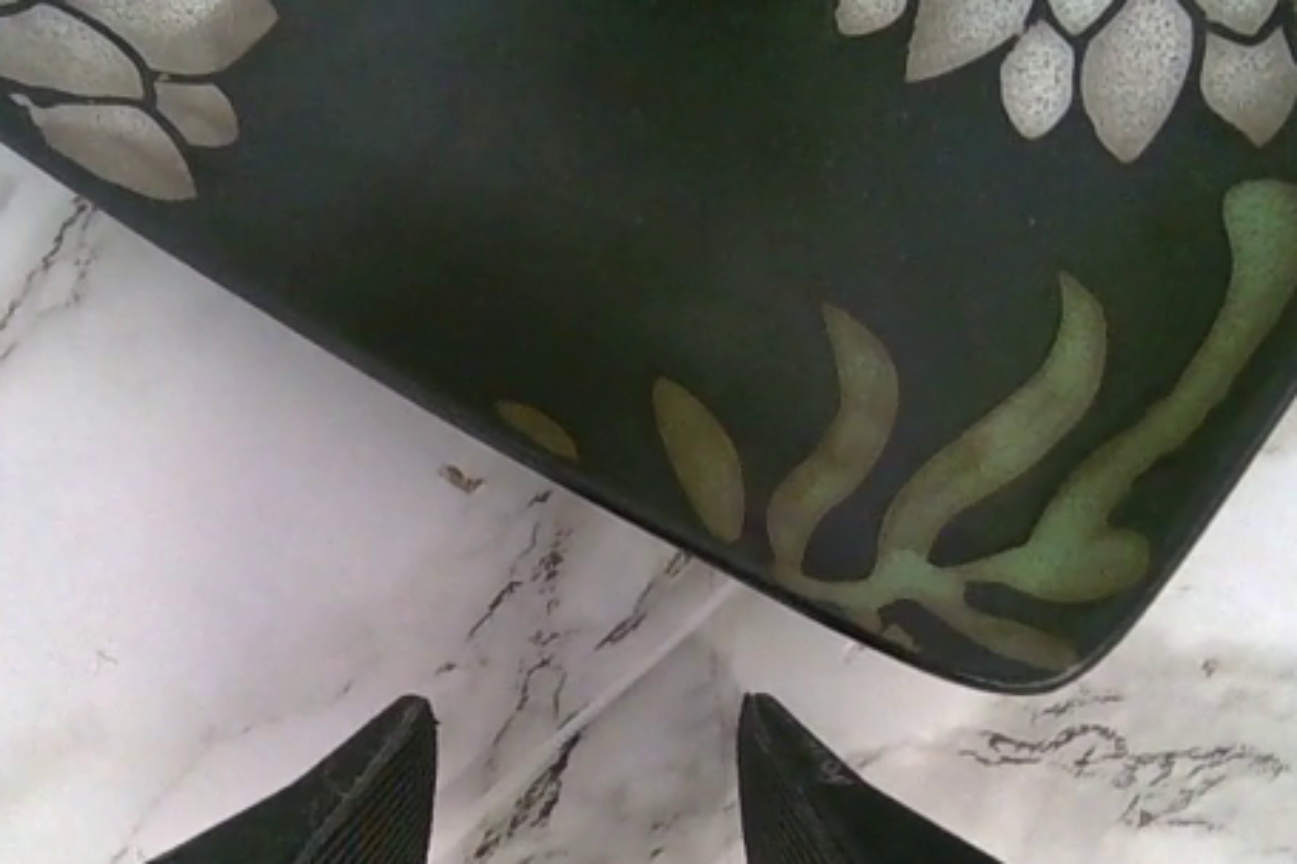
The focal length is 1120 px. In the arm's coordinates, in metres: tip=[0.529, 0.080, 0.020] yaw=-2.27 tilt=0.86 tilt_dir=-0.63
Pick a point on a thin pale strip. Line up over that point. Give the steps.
Thin pale strip: at (642, 660)
Spot straight below the gripper: (567, 716)
Gap right in the image ≈ 0.010 m
Gap up in the image ≈ 0.008 m
Image right, in the arm's axes = (cos(yaw), sin(yaw)) = (cos(-2.27), sin(-2.27)) = (-0.644, -0.765)
Image up, in the arm's axes = (-sin(yaw), cos(yaw)) = (0.765, -0.644)
Move = gap right × image right + gap up × image up = 0.010 × (-0.644, -0.765) + 0.008 × (0.765, -0.644) = (0.000, -0.013) m
New position = tip + move = (0.529, 0.080) + (0.000, -0.013) = (0.529, 0.067) m
Length of the move = √(0.000² + (-0.013)²) = 0.013 m
Lined up before the move (within 0.02 m)? 0.013 < 0.02, so yes
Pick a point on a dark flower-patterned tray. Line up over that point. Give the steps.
Dark flower-patterned tray: at (625, 209)
Spot straight below the gripper: (567, 716)
Gap right in the image ≈ 0.009 m
Gap up in the image ≈ 0.066 m
Image right, in the arm's axes = (cos(yaw), sin(yaw)) = (cos(-2.27), sin(-2.27)) = (-0.644, -0.765)
Image up, in the arm's axes = (-sin(yaw), cos(yaw)) = (0.765, -0.644)
Move = gap right × image right + gap up × image up = 0.009 × (-0.644, -0.765) + 0.066 × (0.765, -0.644) = (0.045, -0.049) m
New position = tip + move = (0.529, 0.080) + (0.045, -0.049) = (0.574, 0.031) m
Length of the move = √(0.045² + (-0.049)²) = 0.067 m
Lined up before the move (within 0.02 m)? 0.067 ≥ 0.02, so no
